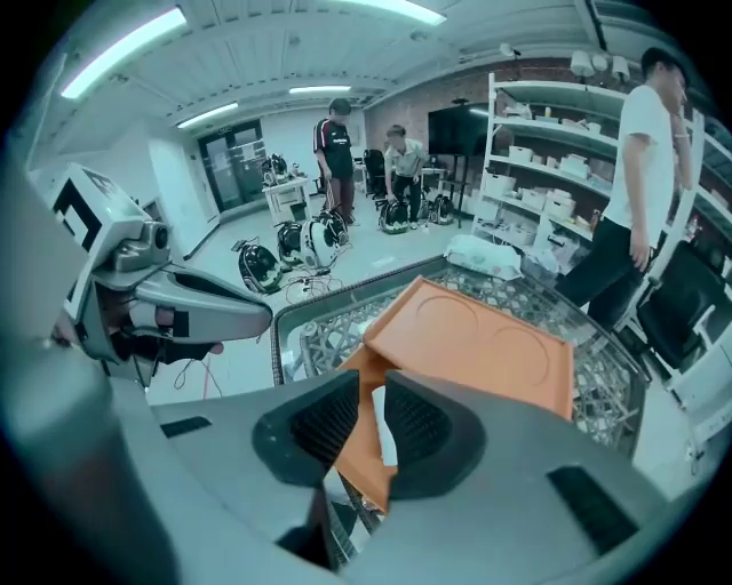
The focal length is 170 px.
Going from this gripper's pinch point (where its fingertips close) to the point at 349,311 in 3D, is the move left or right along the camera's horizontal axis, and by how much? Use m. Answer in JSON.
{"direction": "left", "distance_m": 0.037}

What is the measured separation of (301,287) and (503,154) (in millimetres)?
2632

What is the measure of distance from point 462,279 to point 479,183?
2735 mm

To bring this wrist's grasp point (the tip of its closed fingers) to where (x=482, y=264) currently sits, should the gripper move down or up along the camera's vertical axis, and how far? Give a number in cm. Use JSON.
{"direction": "up", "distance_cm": 10.9}

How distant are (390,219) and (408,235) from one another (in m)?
0.306

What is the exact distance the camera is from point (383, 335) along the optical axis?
0.204 m

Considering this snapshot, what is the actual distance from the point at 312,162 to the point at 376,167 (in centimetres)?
258.5

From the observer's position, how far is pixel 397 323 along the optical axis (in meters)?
0.216

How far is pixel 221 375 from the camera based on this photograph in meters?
0.882

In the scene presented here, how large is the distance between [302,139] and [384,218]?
4318 millimetres

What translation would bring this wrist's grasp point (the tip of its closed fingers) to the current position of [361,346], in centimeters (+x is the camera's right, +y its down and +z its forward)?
(-0.4, 1.9, 9.5)

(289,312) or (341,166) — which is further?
(341,166)

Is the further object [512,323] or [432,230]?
[432,230]

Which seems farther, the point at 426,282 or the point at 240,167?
the point at 240,167

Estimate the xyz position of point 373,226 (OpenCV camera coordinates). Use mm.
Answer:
(33, -878, 2422)

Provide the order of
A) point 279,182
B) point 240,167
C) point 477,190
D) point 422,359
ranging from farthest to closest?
1. point 240,167
2. point 477,190
3. point 279,182
4. point 422,359

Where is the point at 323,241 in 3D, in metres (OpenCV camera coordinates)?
(-0.441, -0.419, 1.522)

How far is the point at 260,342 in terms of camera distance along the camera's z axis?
112.2 centimetres

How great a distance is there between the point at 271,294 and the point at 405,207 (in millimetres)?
1811

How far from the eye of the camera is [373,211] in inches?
116.83

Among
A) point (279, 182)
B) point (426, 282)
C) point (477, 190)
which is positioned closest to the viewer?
point (426, 282)

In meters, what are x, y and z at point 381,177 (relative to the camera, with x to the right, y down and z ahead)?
(0.184, -1.965, 2.783)

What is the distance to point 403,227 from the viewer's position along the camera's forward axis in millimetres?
2138

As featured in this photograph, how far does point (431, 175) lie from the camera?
2698 millimetres

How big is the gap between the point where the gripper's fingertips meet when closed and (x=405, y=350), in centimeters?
9.6

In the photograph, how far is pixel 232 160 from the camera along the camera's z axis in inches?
133.87

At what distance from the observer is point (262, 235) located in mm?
2664
